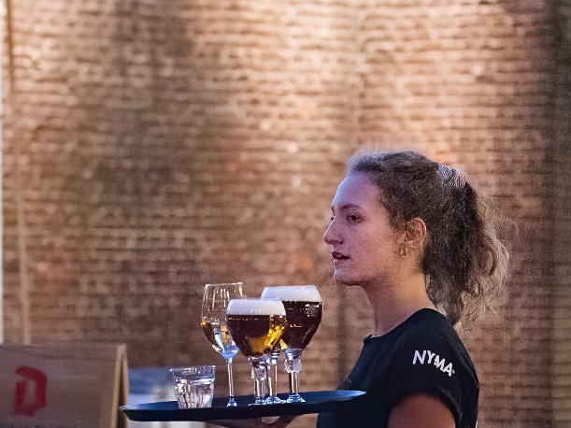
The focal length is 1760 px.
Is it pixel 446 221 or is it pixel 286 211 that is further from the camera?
pixel 286 211

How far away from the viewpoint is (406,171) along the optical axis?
117 inches

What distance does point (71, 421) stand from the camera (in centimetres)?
602

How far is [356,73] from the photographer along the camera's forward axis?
12193 mm

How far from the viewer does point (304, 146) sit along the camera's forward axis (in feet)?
38.5

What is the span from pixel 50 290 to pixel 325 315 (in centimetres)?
194

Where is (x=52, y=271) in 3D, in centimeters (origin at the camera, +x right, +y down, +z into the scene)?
(-145, 36, 1090)

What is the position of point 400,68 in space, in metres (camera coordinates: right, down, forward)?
(0.78, -0.99, 12.16)

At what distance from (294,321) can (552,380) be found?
9.40 meters

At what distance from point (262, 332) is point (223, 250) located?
842 cm

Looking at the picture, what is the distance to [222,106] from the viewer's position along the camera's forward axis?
11.4m

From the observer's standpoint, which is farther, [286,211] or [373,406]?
[286,211]

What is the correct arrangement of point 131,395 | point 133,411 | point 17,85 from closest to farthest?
point 133,411 → point 131,395 → point 17,85

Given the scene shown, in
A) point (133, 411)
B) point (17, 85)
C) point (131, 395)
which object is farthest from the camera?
point (17, 85)

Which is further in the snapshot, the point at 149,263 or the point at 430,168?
the point at 149,263

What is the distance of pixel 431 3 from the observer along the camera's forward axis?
1217cm

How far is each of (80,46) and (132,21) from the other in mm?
398

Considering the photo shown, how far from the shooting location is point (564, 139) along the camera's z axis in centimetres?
1223

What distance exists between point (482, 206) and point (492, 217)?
1.7 inches

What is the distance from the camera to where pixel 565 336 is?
1233cm

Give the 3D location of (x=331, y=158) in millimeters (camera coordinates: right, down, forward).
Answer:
(304, -371, 11892)

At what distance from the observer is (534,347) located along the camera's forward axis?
12.2 metres

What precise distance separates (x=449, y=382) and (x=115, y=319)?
27.4 feet
